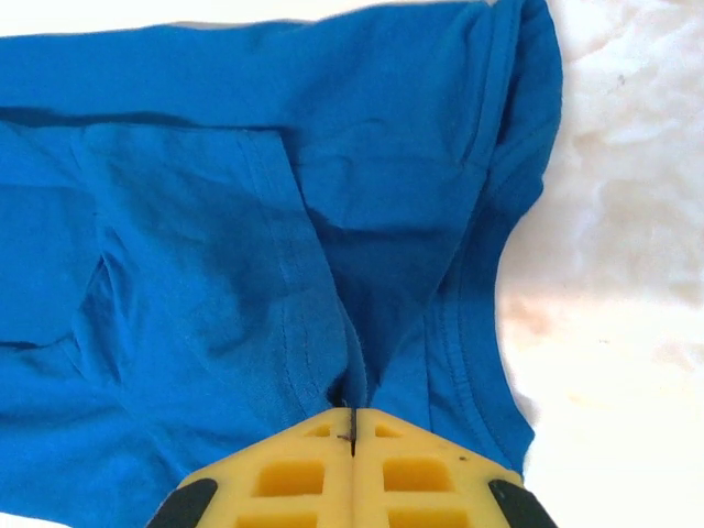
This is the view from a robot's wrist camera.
Q: Depth of the spot at [462, 207] minus depth of the spot at [309, 501] (cm)? No need to be exact. Spell it out.
A: thirteen centimetres
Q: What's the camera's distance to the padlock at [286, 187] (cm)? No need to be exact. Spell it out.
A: no padlock visible
